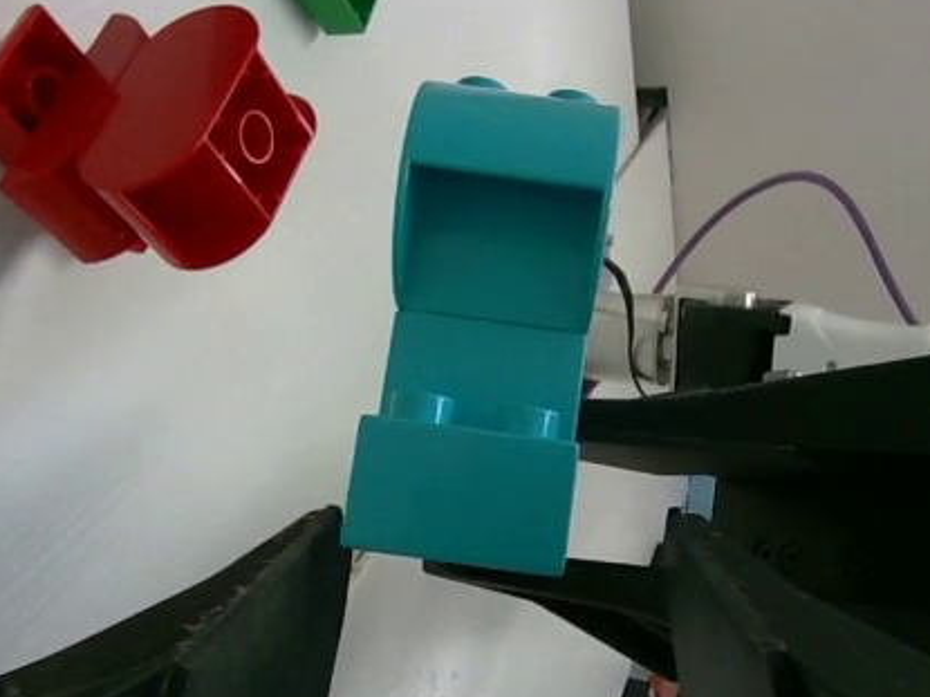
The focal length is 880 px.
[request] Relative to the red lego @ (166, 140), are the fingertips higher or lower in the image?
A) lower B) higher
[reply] A) lower
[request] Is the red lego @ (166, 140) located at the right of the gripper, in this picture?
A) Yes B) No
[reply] B) No
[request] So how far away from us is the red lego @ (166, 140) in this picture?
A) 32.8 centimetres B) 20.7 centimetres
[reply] B) 20.7 centimetres
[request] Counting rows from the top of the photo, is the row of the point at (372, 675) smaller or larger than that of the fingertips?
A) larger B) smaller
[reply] A) larger
